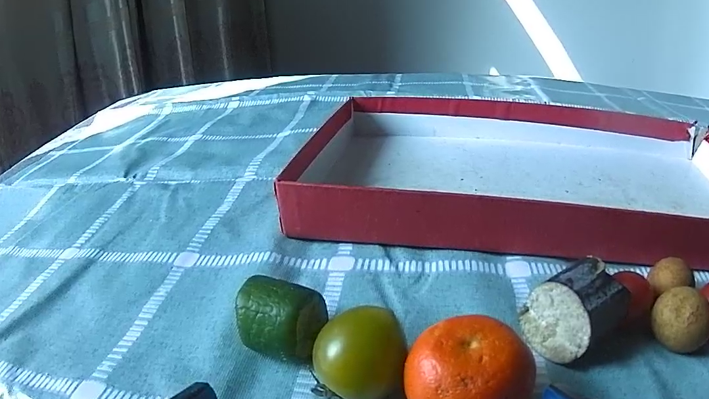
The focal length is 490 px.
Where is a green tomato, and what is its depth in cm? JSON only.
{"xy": [359, 354], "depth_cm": 16.2}
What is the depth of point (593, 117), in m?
0.38
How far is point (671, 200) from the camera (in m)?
0.31
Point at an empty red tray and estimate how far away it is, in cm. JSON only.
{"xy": [526, 230], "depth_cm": 24.0}
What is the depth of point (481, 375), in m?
0.15
